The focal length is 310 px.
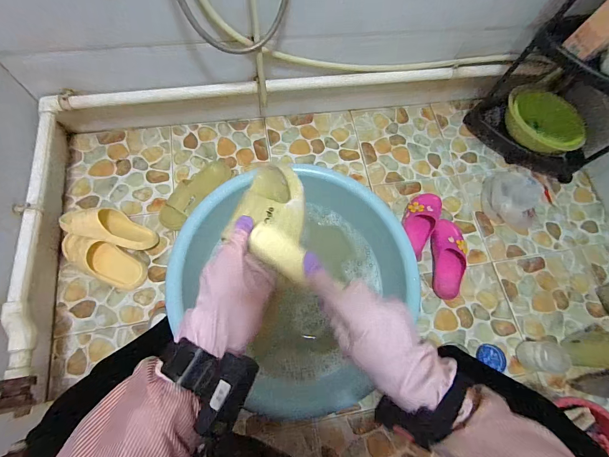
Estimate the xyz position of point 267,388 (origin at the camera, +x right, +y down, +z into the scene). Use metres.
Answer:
(-0.069, 0.296, 0.570)

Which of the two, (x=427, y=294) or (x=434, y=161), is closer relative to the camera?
(x=427, y=294)

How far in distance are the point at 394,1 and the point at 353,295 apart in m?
1.08

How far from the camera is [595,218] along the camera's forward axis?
3.162ft

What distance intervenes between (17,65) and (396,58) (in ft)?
3.70

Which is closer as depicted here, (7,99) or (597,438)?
(597,438)

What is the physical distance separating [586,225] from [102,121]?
153.6 cm

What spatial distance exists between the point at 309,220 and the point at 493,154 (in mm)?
758

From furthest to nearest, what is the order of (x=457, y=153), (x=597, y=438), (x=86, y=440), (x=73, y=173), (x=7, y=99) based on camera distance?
1. (x=457, y=153)
2. (x=73, y=173)
3. (x=7, y=99)
4. (x=597, y=438)
5. (x=86, y=440)

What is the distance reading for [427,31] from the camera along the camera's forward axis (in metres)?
1.03

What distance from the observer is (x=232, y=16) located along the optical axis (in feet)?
2.34

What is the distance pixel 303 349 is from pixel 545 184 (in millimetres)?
973

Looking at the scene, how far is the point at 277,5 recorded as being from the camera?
2.119 feet

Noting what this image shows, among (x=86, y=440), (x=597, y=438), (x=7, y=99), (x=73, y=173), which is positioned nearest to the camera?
(x=86, y=440)

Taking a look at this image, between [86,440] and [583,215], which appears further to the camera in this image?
[583,215]

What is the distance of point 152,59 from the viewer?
2.622ft

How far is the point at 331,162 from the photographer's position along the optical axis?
1003mm

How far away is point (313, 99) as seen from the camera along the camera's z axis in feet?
3.71

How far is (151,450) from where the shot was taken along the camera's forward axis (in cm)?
25.7

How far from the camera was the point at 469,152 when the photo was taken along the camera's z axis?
3.445 ft

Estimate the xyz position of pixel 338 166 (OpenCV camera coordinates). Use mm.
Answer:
(110, -201, 1002)

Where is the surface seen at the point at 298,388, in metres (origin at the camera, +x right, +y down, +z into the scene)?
(-0.011, 0.299, 0.574)

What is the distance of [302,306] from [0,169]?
0.73 metres
